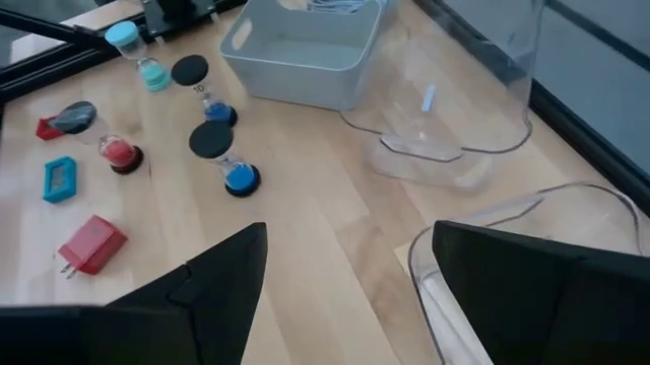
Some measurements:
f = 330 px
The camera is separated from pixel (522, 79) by 421 millimeters.
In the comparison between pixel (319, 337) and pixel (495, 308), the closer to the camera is pixel (495, 308).
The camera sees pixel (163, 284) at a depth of 65 millimeters.
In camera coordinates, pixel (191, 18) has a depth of 579 millimeters.
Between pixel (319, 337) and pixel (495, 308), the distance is 276 millimeters.
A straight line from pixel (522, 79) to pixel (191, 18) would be 536 millimeters long.
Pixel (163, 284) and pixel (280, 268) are 306 millimeters apart.
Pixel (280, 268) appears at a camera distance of 362 millimeters.
